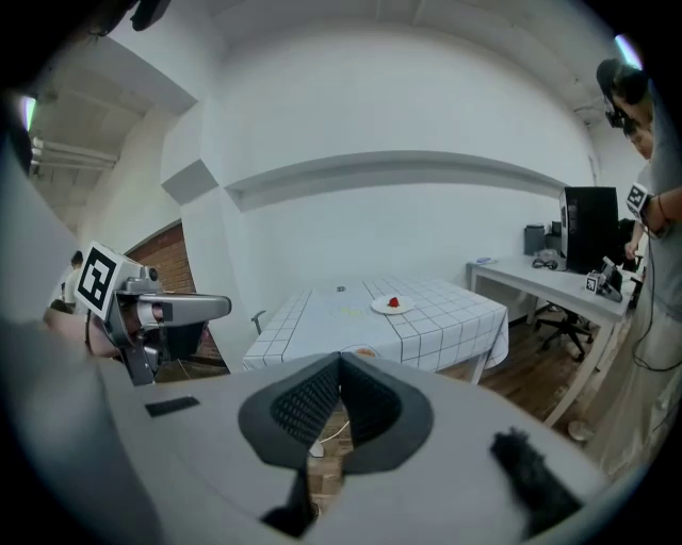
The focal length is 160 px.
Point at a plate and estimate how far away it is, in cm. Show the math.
Position in the image: (379, 306)
Edges: (371, 304), (413, 304)
Span in the image = 413 - 371 = 42 px
Physical span ≈ 15.3 cm
Depth = focal length · physical span / span in the image = 160 · 15.3 / 42 = 58.3 cm
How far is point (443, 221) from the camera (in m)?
0.885
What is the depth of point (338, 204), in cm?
86.2
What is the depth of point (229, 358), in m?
0.899
